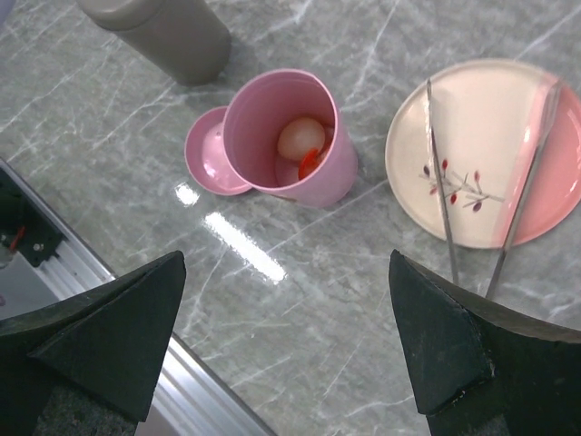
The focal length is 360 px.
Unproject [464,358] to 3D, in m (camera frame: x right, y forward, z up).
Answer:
(0.038, 0.081, -0.033)

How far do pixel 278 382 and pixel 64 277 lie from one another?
0.36 metres

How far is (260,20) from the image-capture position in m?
0.49

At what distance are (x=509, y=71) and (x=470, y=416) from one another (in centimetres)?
42.3

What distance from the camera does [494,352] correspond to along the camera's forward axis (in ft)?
0.23

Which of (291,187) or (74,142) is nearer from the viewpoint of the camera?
(291,187)

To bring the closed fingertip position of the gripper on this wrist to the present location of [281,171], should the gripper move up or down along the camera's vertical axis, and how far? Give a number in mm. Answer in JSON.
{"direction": "up", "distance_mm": 75}

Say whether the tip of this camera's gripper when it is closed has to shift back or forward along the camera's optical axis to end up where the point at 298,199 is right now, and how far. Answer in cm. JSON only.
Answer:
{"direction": "forward", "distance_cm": 20.9}

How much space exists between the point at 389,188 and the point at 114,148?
40.7 centimetres

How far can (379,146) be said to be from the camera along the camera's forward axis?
43.4 cm

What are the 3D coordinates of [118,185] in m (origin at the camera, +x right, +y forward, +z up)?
(-0.266, 0.529, 0.045)

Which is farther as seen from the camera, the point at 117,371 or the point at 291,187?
the point at 291,187

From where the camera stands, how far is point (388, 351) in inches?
16.29

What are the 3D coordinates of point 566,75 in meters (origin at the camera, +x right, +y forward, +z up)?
(0.295, 0.387, 0.153)

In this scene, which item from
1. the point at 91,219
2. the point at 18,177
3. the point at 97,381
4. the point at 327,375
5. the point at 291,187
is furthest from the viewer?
the point at 18,177

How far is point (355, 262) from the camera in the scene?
43.1cm

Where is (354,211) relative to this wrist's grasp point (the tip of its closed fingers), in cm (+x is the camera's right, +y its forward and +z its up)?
(7.5, 28.6, 2.4)

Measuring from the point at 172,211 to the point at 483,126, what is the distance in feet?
1.34

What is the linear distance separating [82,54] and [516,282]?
0.69 metres

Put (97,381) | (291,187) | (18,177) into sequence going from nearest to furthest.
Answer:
(97,381) < (291,187) < (18,177)

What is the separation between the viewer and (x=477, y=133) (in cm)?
39.9

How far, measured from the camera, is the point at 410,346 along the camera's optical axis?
12.1cm

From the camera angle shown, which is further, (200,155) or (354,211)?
(200,155)

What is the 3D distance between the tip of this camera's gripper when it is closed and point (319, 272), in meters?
0.30

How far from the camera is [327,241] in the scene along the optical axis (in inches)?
17.40

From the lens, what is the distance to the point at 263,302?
45.7 centimetres

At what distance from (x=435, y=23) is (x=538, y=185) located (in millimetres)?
225
